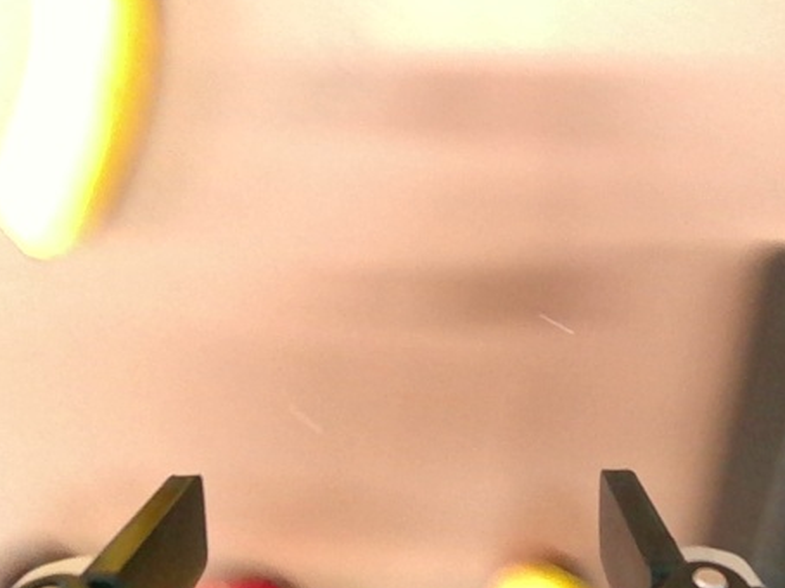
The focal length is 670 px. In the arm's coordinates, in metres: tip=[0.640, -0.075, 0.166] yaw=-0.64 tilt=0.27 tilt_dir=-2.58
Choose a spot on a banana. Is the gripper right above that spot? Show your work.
Banana: at (68, 144)
Spot straight below the gripper: (461, 242)
Offset right in the picture ≈ -0.181 m
Offset up in the picture ≈ 0.052 m
Picture right, in the arm's axes = (cos(yaw), sin(yaw)) = (cos(-0.64), sin(-0.64)) = (0.802, -0.597)
Picture up, in the arm's axes = (-sin(yaw), cos(yaw)) = (0.597, 0.802)
Move = offset right × picture right + offset up × picture up = -0.181 × (0.802, -0.597) + 0.052 × (0.597, 0.802) = (-0.114, 0.150) m
Target = tip + move = (0.640, -0.075) + (-0.114, 0.150) = (0.526, 0.075) m
Distance to move = √((-0.114)² + 0.150²) = 0.188 m
Lined up (within 0.02 m)? 0.188 ≥ 0.02, so no
